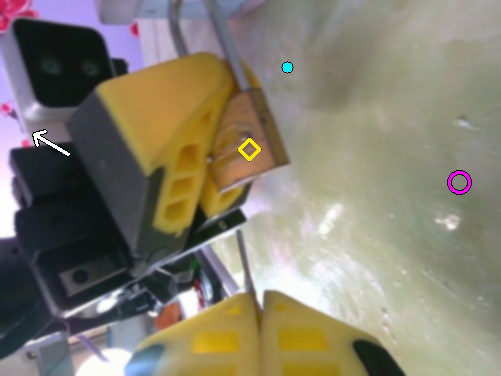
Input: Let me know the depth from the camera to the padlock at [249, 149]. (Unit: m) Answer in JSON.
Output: {"result_m": 0.094}
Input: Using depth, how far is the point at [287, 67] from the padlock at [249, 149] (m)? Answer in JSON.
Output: {"result_m": 0.069}
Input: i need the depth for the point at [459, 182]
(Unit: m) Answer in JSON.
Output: {"result_m": 0.081}
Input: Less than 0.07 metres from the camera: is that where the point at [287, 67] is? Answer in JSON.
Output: {"result": false}
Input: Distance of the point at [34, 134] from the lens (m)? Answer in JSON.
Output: {"result_m": 0.147}
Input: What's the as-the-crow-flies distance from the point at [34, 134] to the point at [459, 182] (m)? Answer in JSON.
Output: {"result_m": 0.177}
